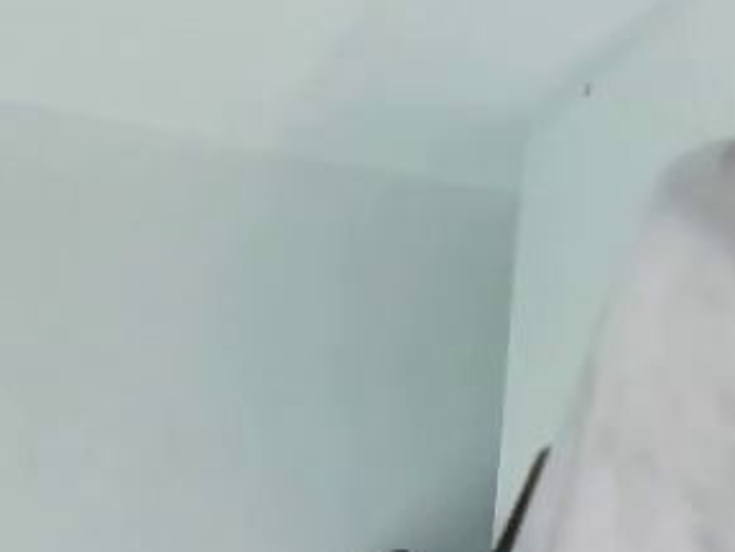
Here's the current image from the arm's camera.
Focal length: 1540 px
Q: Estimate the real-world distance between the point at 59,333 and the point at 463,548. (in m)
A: 0.415 m
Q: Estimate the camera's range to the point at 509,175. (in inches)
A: 57.8 in
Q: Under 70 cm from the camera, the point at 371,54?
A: No
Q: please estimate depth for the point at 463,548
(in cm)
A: 142.6 cm
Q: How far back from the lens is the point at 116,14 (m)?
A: 1.207 m
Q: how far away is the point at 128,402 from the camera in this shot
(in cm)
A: 137.2 cm
